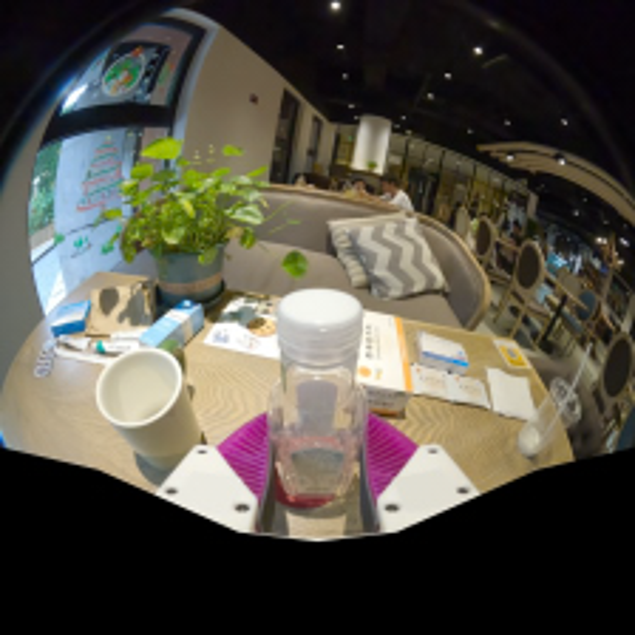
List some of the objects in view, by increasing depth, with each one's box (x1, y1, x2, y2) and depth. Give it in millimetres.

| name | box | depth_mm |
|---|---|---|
| white cup | [96, 349, 201, 471] | 191 |
| white and orange box | [357, 312, 414, 417] | 282 |
| potted green plant | [96, 136, 306, 306] | 287 |
| blue and white box | [139, 300, 204, 349] | 318 |
| white paper | [488, 369, 536, 422] | 328 |
| blue and white box | [417, 332, 468, 374] | 371 |
| white paper | [204, 298, 281, 360] | 376 |
| chevron pillow | [349, 221, 448, 300] | 1041 |
| gray sofa | [116, 187, 490, 329] | 1272 |
| wooden chair | [476, 215, 510, 286] | 2160 |
| wooden chair | [454, 207, 471, 241] | 3081 |

